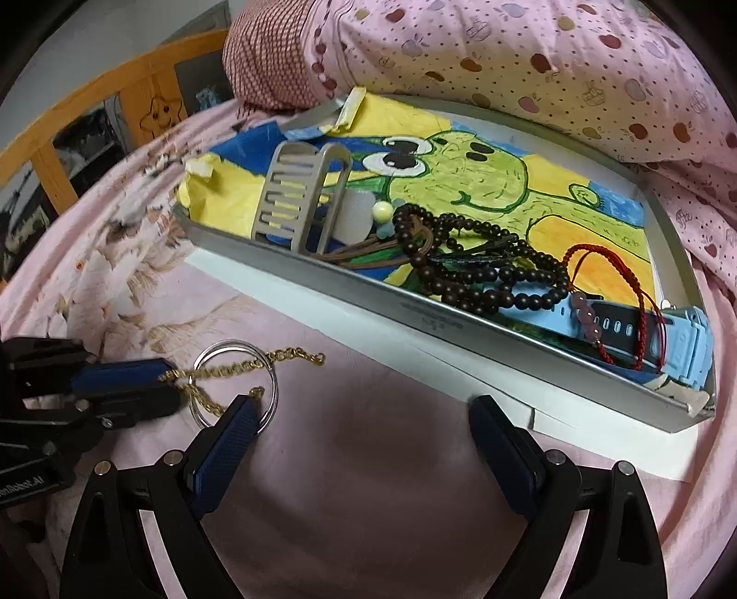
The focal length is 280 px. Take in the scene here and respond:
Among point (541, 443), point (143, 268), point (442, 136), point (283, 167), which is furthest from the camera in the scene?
point (442, 136)

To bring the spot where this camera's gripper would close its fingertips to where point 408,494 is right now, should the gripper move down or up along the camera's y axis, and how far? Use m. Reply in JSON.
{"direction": "down", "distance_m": 0.026}

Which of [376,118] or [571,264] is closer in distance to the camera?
[571,264]

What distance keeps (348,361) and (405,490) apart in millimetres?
57

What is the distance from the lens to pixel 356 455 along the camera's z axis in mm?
97

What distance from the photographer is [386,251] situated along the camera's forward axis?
0.137 m

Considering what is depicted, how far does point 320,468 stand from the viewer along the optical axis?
0.310 feet

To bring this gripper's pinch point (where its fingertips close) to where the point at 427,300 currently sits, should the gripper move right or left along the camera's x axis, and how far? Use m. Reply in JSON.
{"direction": "right", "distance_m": 0.020}

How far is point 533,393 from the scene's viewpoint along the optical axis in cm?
10.1

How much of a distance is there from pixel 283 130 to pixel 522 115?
0.228 m

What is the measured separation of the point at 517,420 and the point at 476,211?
0.130m

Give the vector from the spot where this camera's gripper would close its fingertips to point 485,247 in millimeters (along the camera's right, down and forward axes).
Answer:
(64, -75, 7)

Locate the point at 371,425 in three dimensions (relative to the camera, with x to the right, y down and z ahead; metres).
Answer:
(0.003, 0.040, 0.103)

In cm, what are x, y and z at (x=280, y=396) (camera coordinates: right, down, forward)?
(-3.4, 3.1, 11.1)

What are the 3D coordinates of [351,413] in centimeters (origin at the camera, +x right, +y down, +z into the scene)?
(-0.5, 3.6, 10.6)

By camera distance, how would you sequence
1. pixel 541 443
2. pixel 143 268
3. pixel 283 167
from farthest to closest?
pixel 143 268 → pixel 283 167 → pixel 541 443

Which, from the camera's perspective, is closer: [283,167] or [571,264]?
[283,167]

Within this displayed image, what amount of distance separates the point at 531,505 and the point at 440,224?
13.1 cm

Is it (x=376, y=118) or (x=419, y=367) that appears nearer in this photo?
(x=419, y=367)

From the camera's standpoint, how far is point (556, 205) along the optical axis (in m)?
0.165

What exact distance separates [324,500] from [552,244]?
0.601 feet

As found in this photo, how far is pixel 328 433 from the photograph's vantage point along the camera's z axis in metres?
0.102

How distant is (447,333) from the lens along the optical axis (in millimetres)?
107

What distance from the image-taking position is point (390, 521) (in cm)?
8.2

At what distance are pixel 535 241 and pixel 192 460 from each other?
7.78 inches

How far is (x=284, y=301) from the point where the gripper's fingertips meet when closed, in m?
0.062

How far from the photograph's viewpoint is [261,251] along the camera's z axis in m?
0.121
